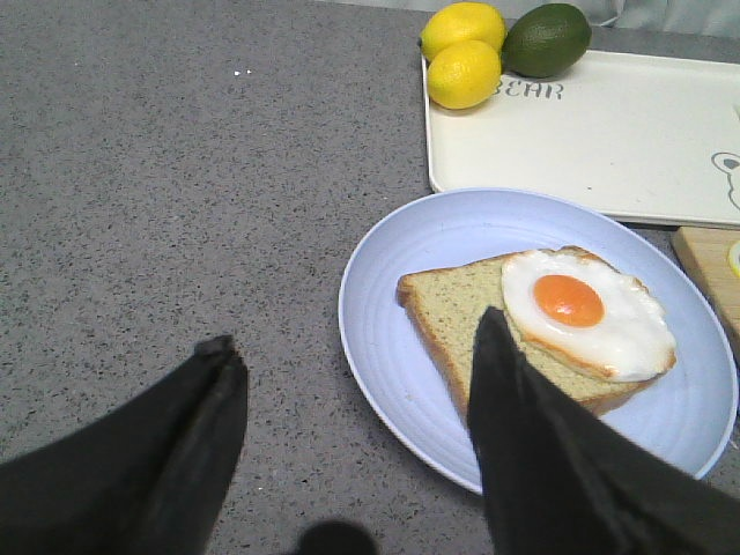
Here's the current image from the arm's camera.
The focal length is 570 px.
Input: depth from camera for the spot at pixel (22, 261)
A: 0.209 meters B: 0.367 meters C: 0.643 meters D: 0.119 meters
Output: B
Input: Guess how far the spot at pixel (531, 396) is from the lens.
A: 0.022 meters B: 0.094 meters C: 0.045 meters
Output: B
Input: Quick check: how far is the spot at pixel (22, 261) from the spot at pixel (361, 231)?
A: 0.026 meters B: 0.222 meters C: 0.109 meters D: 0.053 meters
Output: B
